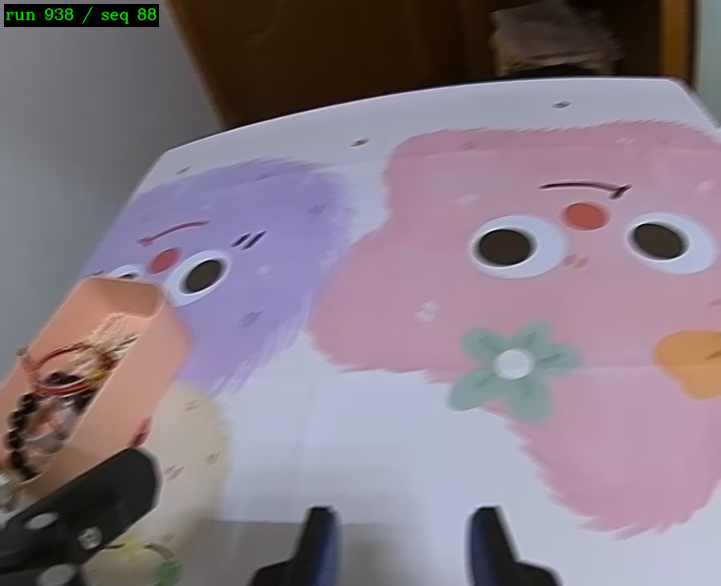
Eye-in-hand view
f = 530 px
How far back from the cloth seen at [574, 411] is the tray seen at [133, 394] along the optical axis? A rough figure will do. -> 7 centimeters.
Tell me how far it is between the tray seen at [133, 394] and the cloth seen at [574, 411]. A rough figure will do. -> 27 centimeters.
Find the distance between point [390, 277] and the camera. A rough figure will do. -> 37 centimeters.
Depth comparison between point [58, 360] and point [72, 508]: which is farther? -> Point [58, 360].
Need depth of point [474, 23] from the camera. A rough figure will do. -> 141 centimeters.
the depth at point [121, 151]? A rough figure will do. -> 124 centimeters.
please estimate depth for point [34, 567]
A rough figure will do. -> 8 centimeters.
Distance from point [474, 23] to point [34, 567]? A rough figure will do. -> 163 centimeters.
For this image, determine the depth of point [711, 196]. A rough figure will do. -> 35 centimeters.
